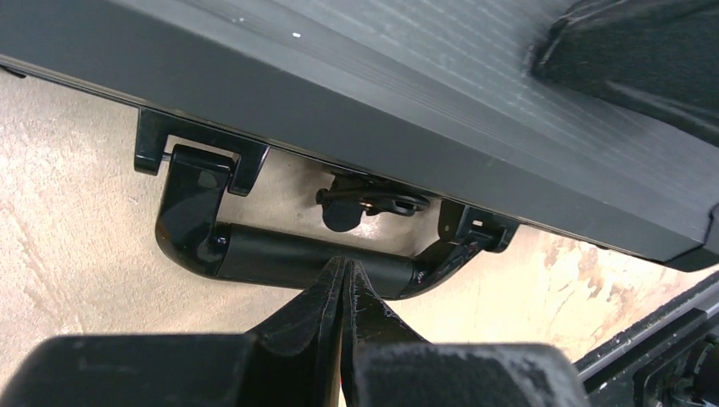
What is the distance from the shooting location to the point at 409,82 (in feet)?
0.23

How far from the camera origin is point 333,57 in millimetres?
63

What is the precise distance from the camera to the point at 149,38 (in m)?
0.05

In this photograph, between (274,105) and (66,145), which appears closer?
(274,105)

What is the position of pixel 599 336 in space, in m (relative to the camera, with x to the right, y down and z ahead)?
(0.202, 0.113, 0.311)

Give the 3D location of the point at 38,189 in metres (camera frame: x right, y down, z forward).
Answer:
(-0.115, -0.005, 0.127)

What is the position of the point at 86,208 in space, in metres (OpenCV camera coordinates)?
(-0.103, 0.001, 0.135)

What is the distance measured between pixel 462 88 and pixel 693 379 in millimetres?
464

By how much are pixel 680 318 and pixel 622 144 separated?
0.40 metres

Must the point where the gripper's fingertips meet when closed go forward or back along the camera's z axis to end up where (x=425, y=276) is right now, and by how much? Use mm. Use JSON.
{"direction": "forward", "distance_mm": 34}

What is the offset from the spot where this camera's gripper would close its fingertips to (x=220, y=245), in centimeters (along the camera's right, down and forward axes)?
(-4.8, -0.9, -0.9)

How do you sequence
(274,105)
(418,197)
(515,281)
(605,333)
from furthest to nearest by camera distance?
1. (605,333)
2. (515,281)
3. (418,197)
4. (274,105)

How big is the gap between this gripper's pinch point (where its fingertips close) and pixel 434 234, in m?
0.08

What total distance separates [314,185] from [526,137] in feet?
0.34

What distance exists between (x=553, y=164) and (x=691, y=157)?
6.9 centimetres

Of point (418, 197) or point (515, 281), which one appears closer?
point (418, 197)

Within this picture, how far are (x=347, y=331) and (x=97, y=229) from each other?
116 millimetres

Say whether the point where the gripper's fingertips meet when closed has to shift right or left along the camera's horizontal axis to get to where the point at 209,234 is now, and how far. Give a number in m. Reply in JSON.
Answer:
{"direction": "left", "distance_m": 0.049}

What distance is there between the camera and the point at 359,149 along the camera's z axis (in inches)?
3.01

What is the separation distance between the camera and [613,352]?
1.089 ft

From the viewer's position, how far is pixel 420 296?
21.4 cm

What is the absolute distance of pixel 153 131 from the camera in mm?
100

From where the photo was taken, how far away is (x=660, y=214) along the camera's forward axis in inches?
4.85

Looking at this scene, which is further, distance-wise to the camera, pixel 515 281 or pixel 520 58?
pixel 515 281

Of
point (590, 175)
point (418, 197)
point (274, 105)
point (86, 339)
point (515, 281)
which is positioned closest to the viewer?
point (86, 339)

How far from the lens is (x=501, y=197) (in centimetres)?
9.7

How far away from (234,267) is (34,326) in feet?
0.24
